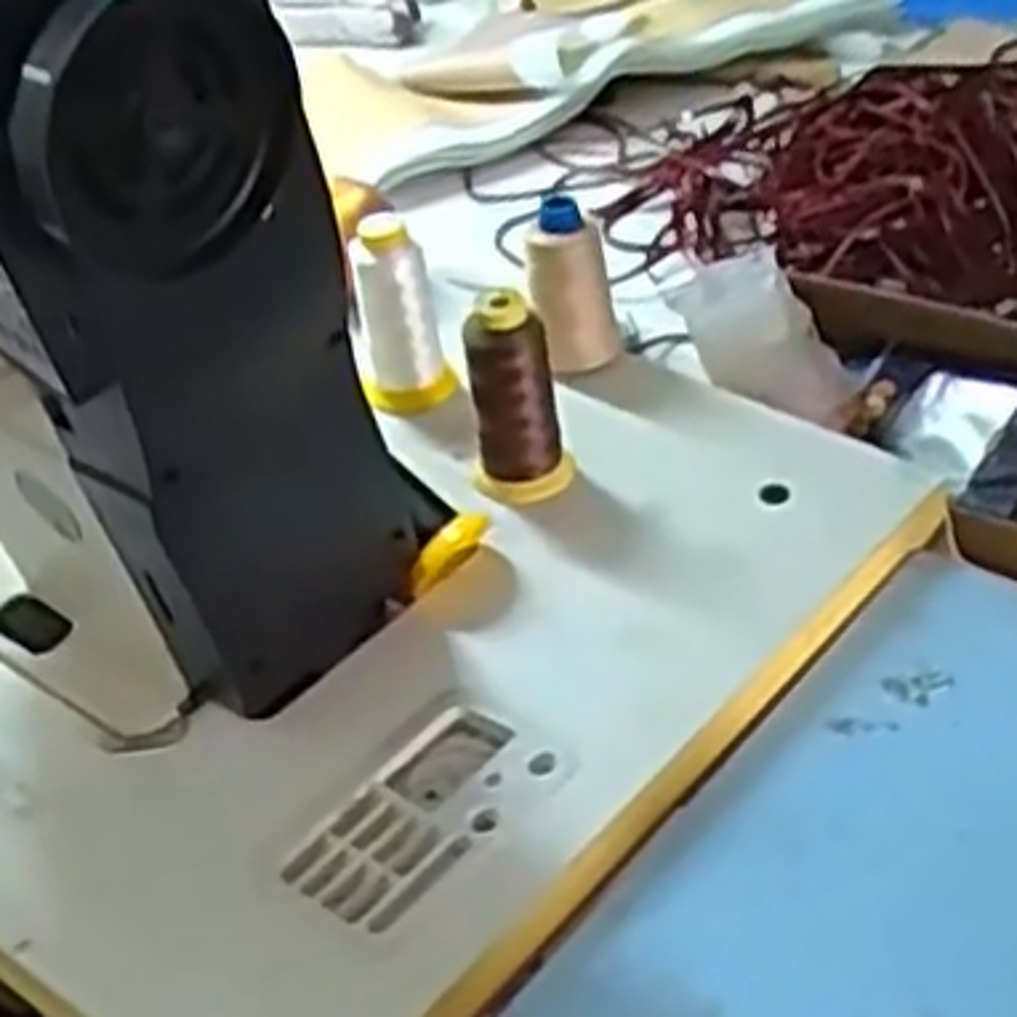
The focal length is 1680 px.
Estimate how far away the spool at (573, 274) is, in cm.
108.0
